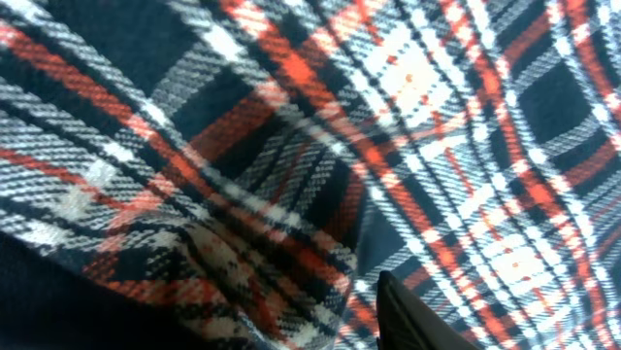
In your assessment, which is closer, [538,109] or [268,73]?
[268,73]

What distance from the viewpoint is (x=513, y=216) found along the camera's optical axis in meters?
0.11

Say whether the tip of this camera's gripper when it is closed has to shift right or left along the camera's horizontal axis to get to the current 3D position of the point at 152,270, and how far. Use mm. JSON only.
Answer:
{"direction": "left", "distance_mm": 42}

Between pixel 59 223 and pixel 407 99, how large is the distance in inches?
3.92

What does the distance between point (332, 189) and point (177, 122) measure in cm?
4.8

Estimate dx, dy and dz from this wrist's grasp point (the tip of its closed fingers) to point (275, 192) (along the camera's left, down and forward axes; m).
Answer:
(0.010, -0.029, -0.002)

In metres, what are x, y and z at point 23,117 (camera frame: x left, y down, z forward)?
(0.065, -0.013, 0.071)

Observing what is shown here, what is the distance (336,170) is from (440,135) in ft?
0.12

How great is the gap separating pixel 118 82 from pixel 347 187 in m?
0.07

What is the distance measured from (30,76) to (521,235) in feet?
0.51

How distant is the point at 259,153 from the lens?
90mm

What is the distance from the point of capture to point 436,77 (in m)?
0.09

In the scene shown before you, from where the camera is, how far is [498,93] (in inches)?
3.97

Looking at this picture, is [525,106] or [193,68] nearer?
[193,68]

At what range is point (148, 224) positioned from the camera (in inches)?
3.39

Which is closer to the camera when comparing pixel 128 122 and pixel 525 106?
pixel 128 122

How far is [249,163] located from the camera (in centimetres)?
9.0

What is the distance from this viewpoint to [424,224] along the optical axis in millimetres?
107

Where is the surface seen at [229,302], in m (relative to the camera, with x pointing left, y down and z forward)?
(0.022, 0.034, 0.083)

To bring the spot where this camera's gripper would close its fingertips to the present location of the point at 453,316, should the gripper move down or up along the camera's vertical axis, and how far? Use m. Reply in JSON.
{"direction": "down", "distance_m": 0.020}

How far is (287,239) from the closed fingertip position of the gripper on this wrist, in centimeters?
1.5

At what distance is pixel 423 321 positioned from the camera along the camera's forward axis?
2.52 inches

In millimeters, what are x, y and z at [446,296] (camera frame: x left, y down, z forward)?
(-50, 45, 116)

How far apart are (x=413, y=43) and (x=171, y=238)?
0.09 metres

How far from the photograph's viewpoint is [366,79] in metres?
0.09
